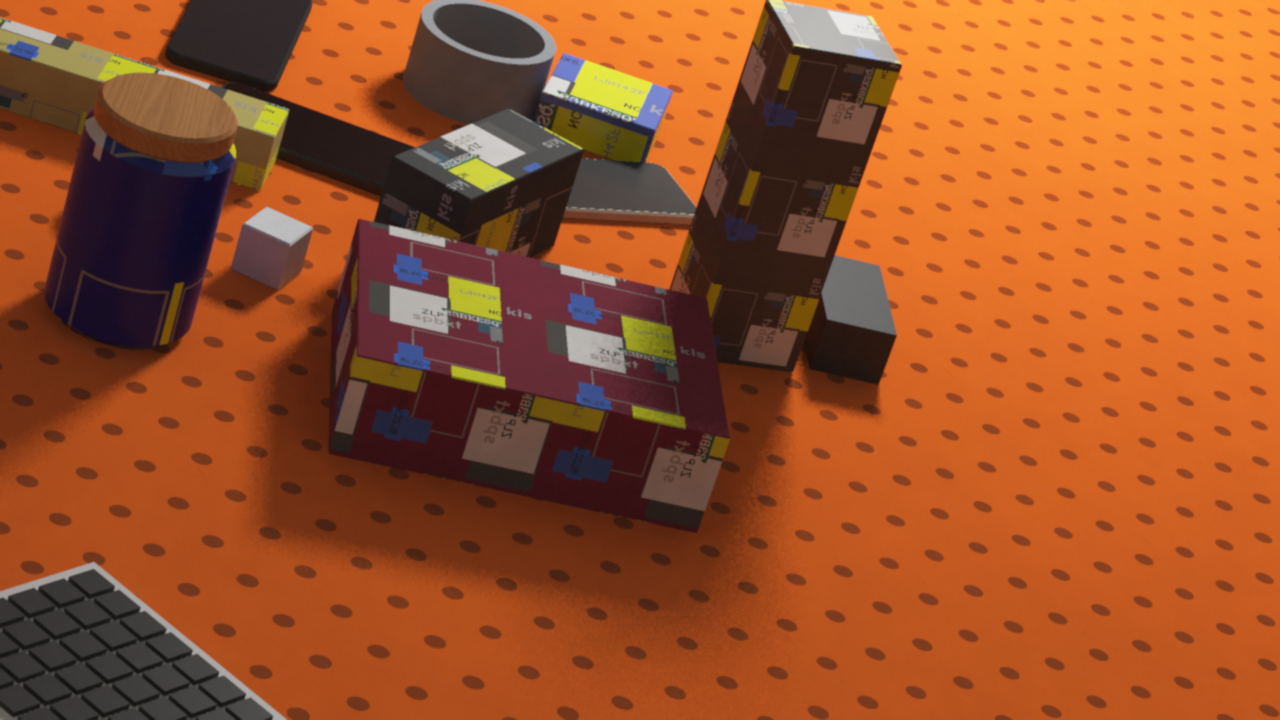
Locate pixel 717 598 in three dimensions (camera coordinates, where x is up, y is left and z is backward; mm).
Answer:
(-127, -41, -1942)

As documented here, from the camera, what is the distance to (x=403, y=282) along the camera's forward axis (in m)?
2.012

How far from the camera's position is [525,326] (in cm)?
200.9

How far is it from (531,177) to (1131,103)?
2.340 feet

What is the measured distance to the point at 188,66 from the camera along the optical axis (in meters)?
2.312

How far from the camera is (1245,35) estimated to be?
9.600 feet

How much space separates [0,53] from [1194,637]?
78.2 centimetres

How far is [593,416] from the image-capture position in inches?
76.92

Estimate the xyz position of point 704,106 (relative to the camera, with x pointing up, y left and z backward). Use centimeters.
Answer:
(17.4, -4.4, -249.7)

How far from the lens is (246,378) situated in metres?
2.000

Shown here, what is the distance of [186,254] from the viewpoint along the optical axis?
1.967 m

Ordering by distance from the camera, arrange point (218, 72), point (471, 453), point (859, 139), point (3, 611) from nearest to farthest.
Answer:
point (3, 611), point (471, 453), point (859, 139), point (218, 72)

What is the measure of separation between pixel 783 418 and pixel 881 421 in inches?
2.67

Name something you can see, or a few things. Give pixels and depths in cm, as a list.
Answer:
- box (485,185): 213.1 cm
- block (851,323): 219.1 cm

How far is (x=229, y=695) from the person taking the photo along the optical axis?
170.7cm

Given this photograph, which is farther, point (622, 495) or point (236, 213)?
point (236, 213)

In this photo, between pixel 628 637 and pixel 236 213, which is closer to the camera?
pixel 628 637

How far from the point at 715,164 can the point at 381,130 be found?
259 mm
